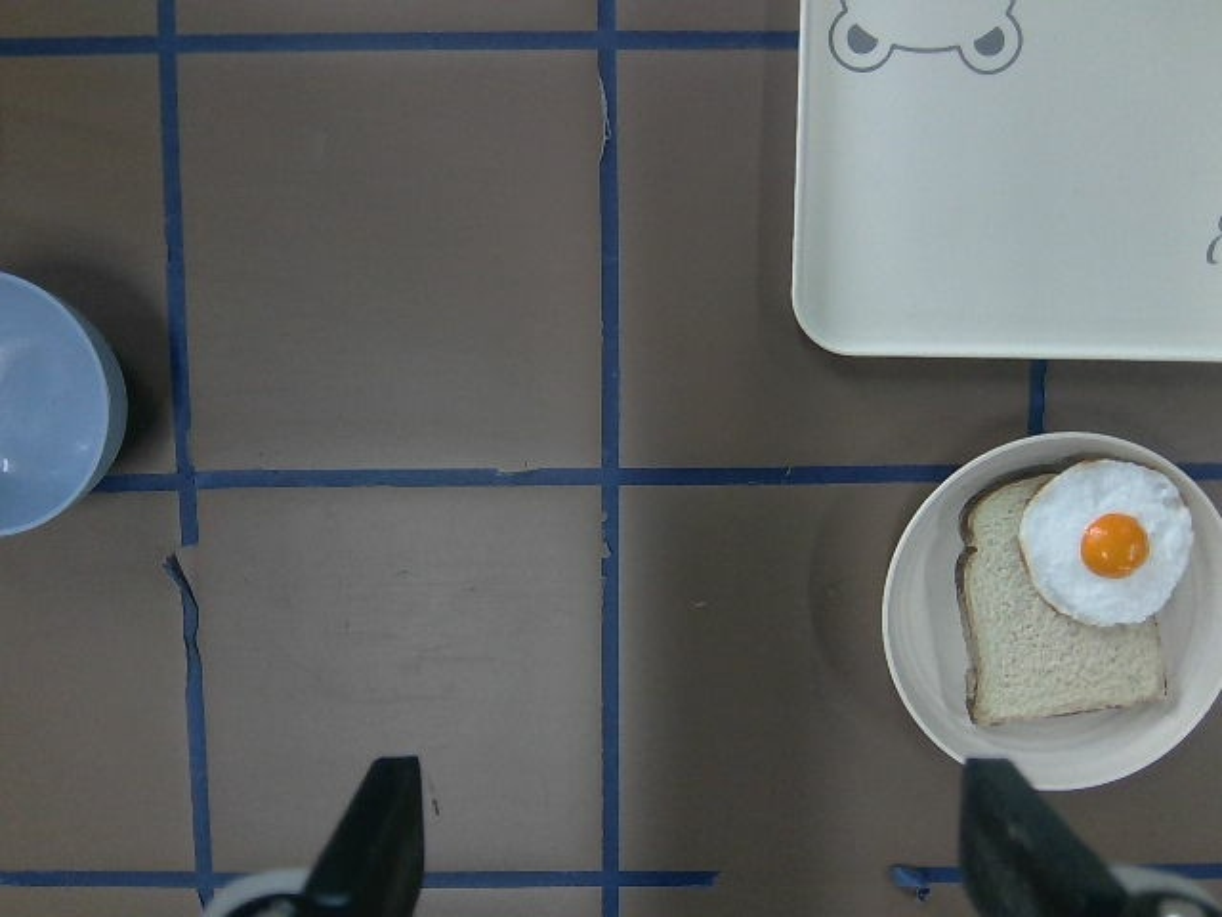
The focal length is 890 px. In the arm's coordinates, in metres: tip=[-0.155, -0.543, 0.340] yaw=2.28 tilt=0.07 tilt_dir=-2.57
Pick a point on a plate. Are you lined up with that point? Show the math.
Plate: pixel (1083, 749)
Where the gripper would land: (637, 540)
Offset right in the image: about 0.248 m
Offset up in the image: about -0.124 m
Image right, in the arm's axes = (cos(yaw), sin(yaw)) = (cos(2.28), sin(2.28)) = (-0.651, 0.759)
Image up, in the arm's axes = (-sin(yaw), cos(yaw)) = (-0.759, -0.651)
Move = offset right * image right + offset up * image up = 0.248 * (-0.651, 0.759) + (-0.124) * (-0.759, -0.651) = (-0.067, 0.269) m
Goal = tip + move = (-0.155, -0.543) + (-0.067, 0.269) = (-0.222, -0.274) m
Distance to move = sqrt((-0.067)^2 + 0.269^2) = 0.277 m
Lined up (within 0.02 m)? 0.277 >= 0.02, so no
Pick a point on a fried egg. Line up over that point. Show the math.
Fried egg: pixel (1104, 530)
Where the gripper would land: (637, 540)
Offset right in the image: about 0.249 m
Offset up in the image: about 0.002 m
Image right, in the arm's axes = (cos(yaw), sin(yaw)) = (cos(2.28), sin(2.28)) = (-0.651, 0.759)
Image up, in the arm's axes = (-sin(yaw), cos(yaw)) = (-0.759, -0.651)
Move = offset right * image right + offset up * image up = 0.249 * (-0.651, 0.759) + 0.002 * (-0.759, -0.651) = (-0.164, 0.188) m
Goal = tip + move = (-0.155, -0.543) + (-0.164, 0.188) = (-0.319, -0.355) m
Distance to move = sqrt((-0.164)^2 + 0.188^2) = 0.249 m
Already lined up (within 0.02 m)? 0.249 >= 0.02, so no
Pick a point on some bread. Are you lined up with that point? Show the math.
Bread: pixel (1037, 663)
Where the gripper would land: (637, 540)
Offset right in the image: about 0.219 m
Offset up in the image: about -0.072 m
Image right, in the arm's axes = (cos(yaw), sin(yaw)) = (cos(2.28), sin(2.28)) = (-0.651, 0.759)
Image up, in the arm's axes = (-sin(yaw), cos(yaw)) = (-0.759, -0.651)
Move = offset right * image right + offset up * image up = 0.219 * (-0.651, 0.759) + (-0.072) * (-0.759, -0.651) = (-0.088, 0.213) m
Goal = tip + move = (-0.155, -0.543) + (-0.088, 0.213) = (-0.243, -0.330) m
Distance to move = sqrt((-0.088)^2 + 0.213^2) = 0.230 m
Lined up (within 0.02 m)? 0.230 >= 0.02, so no
